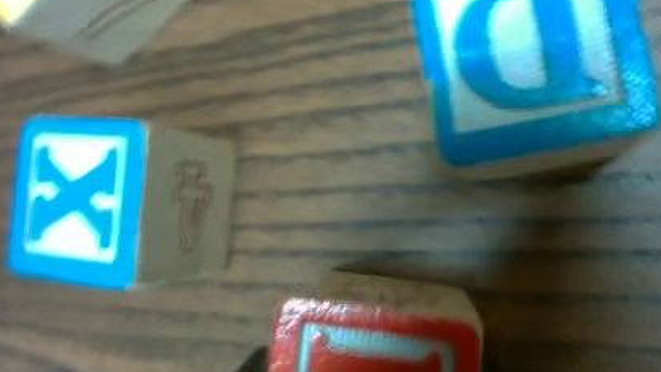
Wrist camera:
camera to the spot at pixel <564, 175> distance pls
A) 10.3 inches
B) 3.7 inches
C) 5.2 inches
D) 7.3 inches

B

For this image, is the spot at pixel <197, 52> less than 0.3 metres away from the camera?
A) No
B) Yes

B

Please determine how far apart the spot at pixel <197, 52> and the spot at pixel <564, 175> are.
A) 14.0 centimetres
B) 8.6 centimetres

B

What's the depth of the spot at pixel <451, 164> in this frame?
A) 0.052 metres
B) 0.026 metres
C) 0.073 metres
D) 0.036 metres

C

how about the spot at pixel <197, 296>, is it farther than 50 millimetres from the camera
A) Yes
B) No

A

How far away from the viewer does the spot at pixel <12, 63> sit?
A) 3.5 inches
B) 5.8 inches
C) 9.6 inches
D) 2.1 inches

B

